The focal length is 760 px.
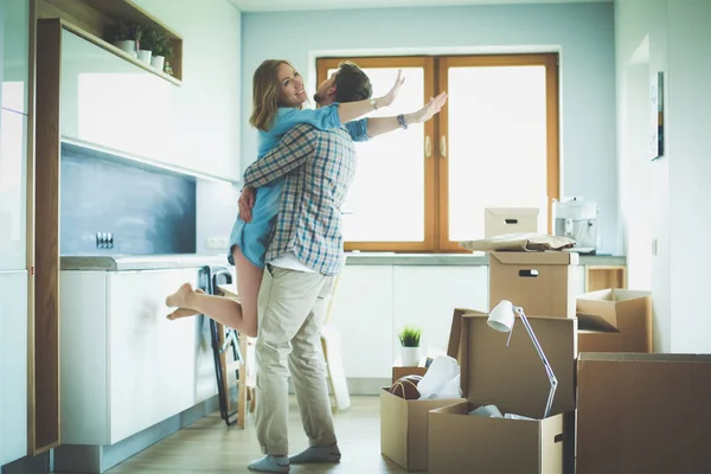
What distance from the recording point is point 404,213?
511cm

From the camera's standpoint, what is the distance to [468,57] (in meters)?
5.08

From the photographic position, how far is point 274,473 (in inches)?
110

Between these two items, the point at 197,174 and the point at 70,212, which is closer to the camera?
the point at 70,212

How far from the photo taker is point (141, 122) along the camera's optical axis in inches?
139

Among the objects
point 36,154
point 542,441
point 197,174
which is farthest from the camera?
point 197,174

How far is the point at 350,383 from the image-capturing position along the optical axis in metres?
4.59

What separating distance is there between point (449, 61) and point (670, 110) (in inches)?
76.2

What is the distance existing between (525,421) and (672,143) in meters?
1.76

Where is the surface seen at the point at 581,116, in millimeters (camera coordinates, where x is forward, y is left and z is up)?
(4848, -1434, 764)

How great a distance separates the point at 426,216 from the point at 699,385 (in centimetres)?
290

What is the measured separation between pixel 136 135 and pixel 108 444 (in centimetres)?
140

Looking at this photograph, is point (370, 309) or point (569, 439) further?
point (370, 309)

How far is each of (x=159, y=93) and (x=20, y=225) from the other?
136cm

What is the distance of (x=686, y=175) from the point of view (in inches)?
134

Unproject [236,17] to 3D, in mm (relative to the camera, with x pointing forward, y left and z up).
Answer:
(4977, 777, 1434)

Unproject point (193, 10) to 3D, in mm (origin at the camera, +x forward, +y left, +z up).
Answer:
(4184, 887, 1244)

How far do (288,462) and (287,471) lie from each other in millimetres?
35

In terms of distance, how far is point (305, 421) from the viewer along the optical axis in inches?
117

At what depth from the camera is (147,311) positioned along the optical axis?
3.04 metres

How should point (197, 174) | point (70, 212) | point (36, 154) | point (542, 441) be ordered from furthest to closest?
1. point (197, 174)
2. point (70, 212)
3. point (36, 154)
4. point (542, 441)

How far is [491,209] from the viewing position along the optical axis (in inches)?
171

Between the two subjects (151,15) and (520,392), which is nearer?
(520,392)
